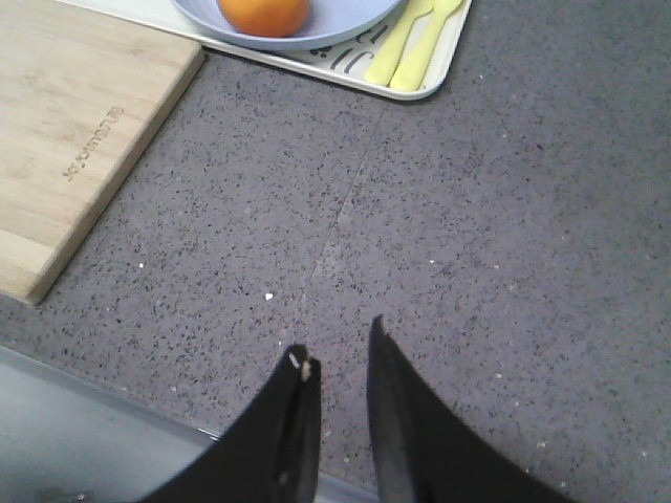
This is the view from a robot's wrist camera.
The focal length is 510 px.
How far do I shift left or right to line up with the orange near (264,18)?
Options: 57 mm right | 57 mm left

57 mm left

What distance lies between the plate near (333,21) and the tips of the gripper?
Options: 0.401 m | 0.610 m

0.401 m

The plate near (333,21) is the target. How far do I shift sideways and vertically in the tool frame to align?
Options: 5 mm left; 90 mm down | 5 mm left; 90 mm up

5 mm left; 90 mm up

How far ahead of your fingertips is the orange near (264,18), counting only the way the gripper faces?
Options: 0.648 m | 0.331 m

0.331 m

